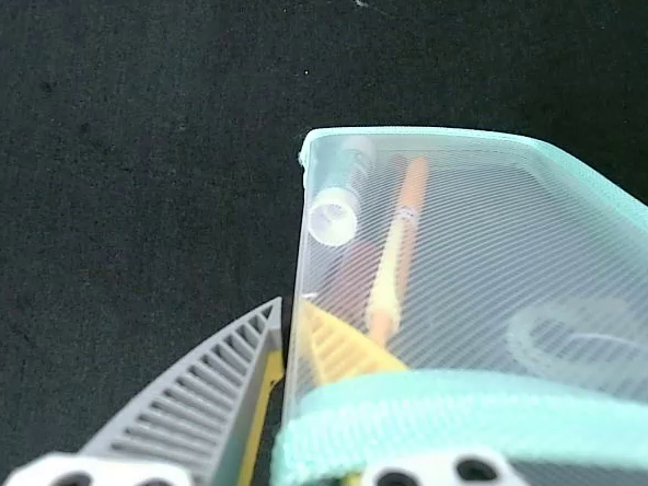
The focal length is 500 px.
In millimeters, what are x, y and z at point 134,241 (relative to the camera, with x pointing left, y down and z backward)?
(90, -1, -236)

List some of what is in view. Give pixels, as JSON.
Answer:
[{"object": "clear-capped tube", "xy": [336, 209]}, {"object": "orange pencil", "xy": [396, 252]}]

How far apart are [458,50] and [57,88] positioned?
186 millimetres

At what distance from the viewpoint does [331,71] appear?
23.1 cm

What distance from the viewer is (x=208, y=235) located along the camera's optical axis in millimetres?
237

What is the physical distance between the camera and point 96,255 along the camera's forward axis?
23.6cm

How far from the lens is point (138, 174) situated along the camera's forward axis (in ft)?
0.763

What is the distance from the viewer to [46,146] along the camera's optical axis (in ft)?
0.754

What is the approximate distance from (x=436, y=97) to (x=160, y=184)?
5.35 inches

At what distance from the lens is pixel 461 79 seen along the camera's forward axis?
23.3 centimetres

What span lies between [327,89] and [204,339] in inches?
5.25

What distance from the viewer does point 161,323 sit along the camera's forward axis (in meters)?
0.240

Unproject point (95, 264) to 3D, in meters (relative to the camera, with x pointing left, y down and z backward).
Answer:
(0.109, 0.010, -0.236)

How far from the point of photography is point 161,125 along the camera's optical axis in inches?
9.08

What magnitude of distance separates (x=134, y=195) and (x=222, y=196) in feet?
0.136
